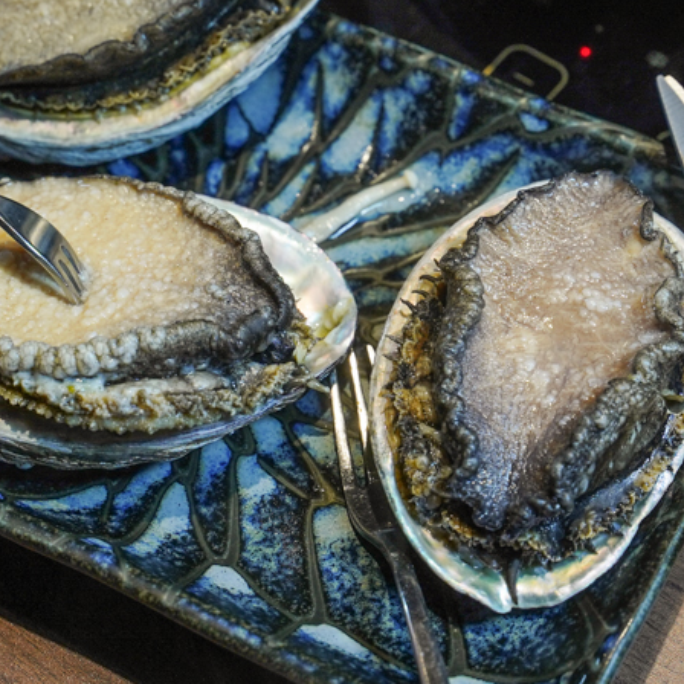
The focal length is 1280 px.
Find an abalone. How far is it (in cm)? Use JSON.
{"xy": [544, 387], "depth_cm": 26.9}
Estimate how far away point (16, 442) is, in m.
0.279
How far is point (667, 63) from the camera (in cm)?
35.0
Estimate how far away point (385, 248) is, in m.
0.336
